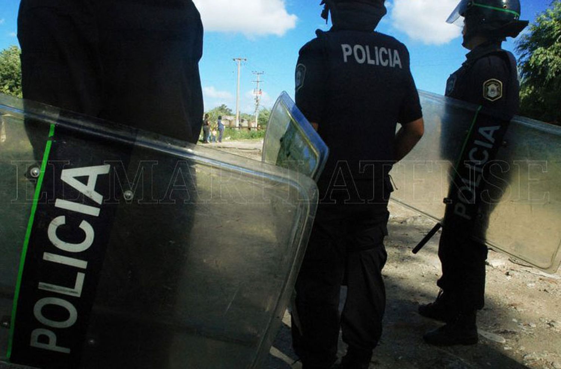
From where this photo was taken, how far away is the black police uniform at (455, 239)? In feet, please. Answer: 10.6 feet.
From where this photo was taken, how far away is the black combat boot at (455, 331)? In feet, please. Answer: 10.4 feet.
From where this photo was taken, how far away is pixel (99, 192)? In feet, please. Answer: 6.4 feet.
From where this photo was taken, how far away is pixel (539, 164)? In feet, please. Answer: 9.7 feet.
